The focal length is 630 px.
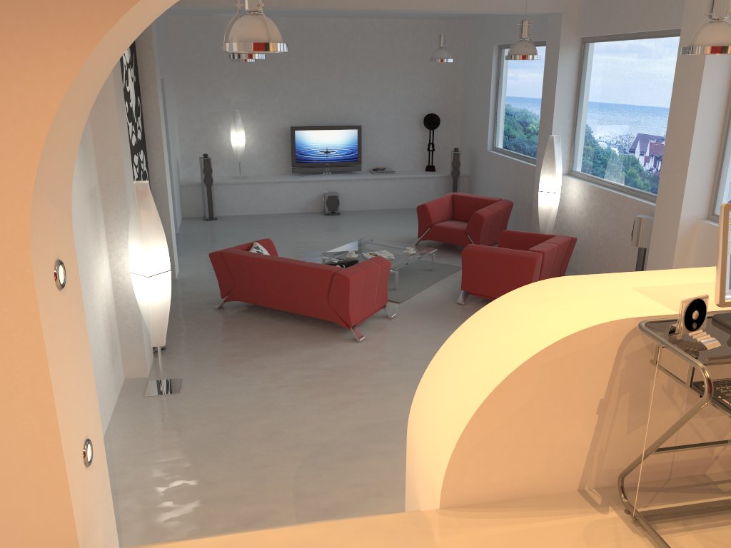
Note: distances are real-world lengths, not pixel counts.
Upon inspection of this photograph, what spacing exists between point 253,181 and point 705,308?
10.2m

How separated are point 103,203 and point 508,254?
13.5ft

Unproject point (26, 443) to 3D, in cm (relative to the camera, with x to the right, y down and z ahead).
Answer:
(-110, 55, 204)

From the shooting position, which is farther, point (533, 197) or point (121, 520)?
point (533, 197)

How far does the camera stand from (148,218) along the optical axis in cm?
492

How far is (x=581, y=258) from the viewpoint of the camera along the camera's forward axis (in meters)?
8.44

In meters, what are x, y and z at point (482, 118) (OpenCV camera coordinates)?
(2.14, -2.86, 11.60)

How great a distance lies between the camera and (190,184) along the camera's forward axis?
1147 centimetres

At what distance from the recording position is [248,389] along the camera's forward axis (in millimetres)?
5422

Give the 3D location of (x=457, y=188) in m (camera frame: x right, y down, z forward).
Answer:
(1.77, -1.64, 12.15)

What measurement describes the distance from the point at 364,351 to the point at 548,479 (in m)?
3.72

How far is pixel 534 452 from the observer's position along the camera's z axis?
2.45m

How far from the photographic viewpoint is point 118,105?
499 cm

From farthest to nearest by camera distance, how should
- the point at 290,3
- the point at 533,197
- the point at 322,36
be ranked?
the point at 322,36 > the point at 533,197 > the point at 290,3

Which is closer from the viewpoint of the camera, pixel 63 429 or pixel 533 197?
pixel 63 429

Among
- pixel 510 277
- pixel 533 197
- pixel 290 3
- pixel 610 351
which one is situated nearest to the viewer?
pixel 610 351

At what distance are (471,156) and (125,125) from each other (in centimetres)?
813

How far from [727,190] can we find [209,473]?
526 cm

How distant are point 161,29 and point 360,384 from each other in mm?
7389

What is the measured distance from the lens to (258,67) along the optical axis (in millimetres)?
11687

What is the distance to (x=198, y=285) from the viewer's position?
7999 millimetres

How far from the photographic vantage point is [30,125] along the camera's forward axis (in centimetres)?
176

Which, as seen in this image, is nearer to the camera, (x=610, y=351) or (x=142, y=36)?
(x=610, y=351)
